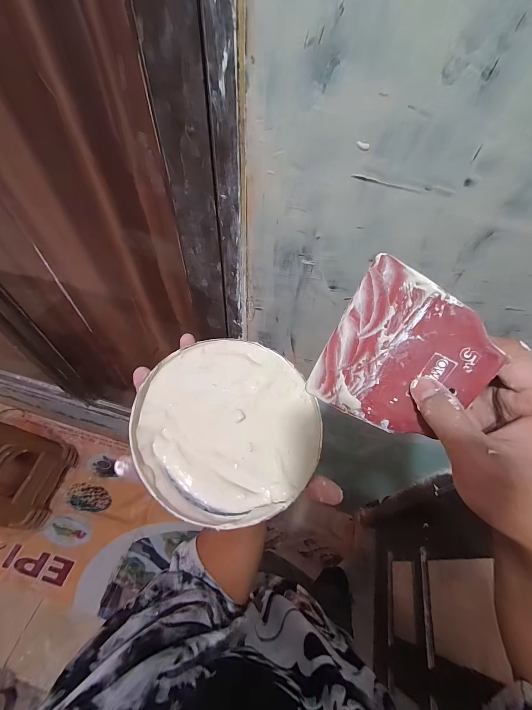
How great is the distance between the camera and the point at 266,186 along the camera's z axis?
0.33 meters

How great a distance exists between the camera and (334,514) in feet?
4.26

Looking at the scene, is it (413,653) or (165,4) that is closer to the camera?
(165,4)

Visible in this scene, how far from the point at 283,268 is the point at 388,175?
0.17 meters

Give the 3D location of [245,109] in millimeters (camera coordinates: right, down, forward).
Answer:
(-21, -254, 277)

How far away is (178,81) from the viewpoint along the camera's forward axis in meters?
0.28

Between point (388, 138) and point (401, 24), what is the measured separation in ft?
0.24

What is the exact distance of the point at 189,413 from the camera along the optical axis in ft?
0.72

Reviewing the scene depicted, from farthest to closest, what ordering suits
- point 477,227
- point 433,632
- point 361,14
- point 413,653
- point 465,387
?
point 413,653, point 433,632, point 477,227, point 361,14, point 465,387

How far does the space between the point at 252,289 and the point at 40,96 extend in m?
0.74

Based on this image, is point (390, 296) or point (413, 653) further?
point (413, 653)

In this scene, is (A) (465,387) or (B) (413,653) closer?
(A) (465,387)

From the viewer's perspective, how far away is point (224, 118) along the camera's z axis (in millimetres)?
289

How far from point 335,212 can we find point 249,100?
142 millimetres

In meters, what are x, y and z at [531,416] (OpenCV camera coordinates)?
(0.155, 0.036, 0.156)

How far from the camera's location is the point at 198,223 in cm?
40.0

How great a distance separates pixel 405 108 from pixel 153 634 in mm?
524

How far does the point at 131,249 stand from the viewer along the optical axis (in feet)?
2.47

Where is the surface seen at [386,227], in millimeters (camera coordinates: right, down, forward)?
(145, -154, 323)

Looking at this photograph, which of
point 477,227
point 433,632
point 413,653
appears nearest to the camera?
point 477,227

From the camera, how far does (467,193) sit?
27.7 cm

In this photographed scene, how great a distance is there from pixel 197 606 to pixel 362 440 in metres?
0.70

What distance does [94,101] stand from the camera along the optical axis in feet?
1.71
